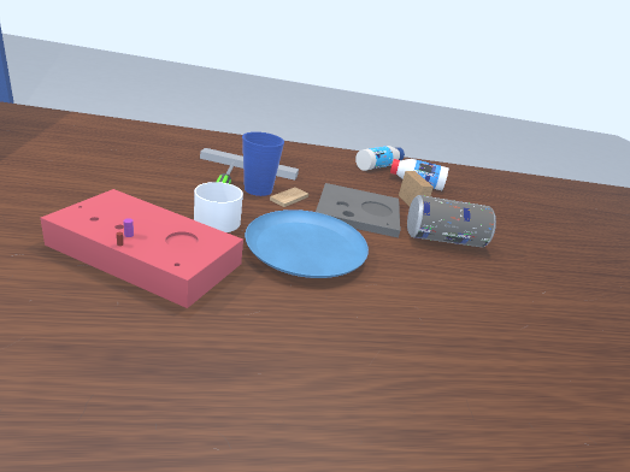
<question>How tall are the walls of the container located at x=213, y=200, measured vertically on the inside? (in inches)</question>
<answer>1.6</answer>
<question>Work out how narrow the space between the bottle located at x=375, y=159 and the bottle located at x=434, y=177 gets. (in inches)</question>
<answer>0.7</answer>
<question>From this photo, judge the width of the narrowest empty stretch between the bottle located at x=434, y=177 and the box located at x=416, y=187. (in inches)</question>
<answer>2.1</answer>
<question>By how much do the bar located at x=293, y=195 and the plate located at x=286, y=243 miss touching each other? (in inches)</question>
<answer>1.6</answer>
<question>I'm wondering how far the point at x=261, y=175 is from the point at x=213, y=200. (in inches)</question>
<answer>3.7</answer>
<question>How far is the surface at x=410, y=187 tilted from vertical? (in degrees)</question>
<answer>0</answer>
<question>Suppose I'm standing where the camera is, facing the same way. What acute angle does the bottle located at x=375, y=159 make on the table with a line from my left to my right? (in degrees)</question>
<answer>41</answer>
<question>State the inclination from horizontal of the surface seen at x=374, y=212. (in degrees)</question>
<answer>4</answer>
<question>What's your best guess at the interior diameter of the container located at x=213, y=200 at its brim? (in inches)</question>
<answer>2.4</answer>
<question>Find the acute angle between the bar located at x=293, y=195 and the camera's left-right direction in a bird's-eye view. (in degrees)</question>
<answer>53</answer>
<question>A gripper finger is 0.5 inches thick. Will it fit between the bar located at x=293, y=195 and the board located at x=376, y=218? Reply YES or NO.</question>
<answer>YES</answer>
